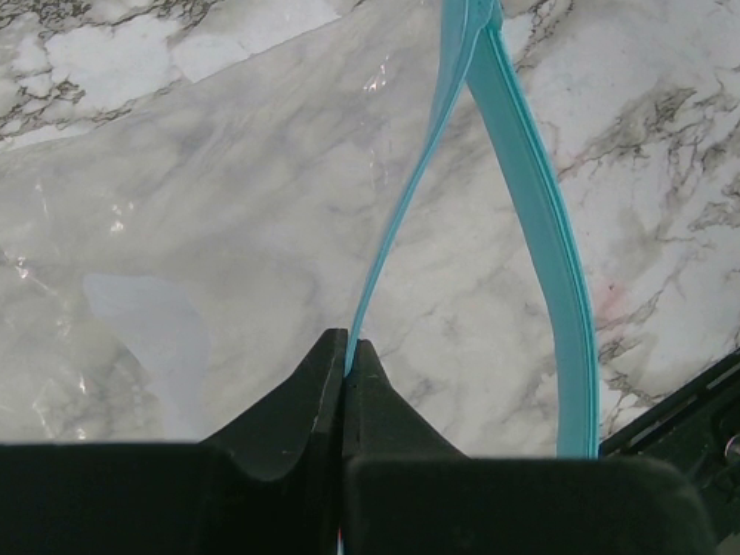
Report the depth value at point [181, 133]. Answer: 306 millimeters
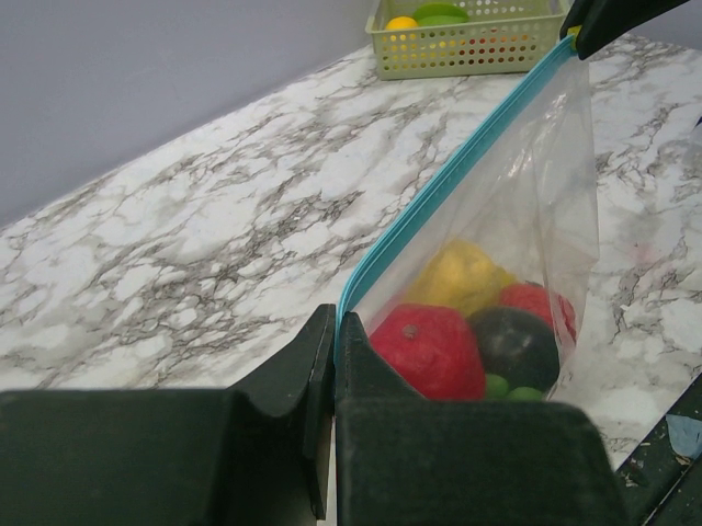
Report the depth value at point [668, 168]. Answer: 492 millimeters
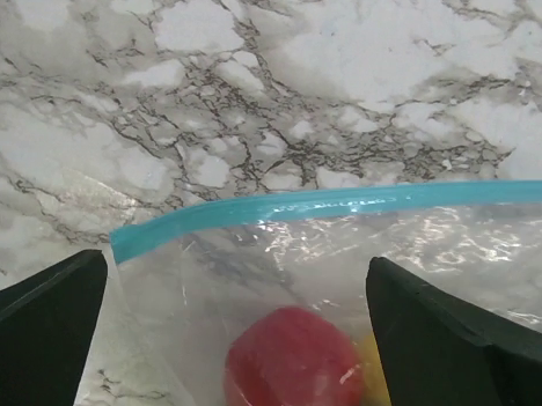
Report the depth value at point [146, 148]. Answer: 293 millimeters
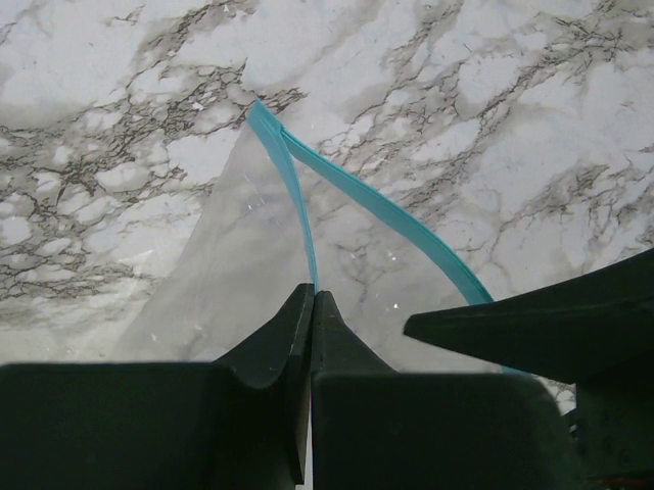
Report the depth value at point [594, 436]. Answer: 156 millimeters
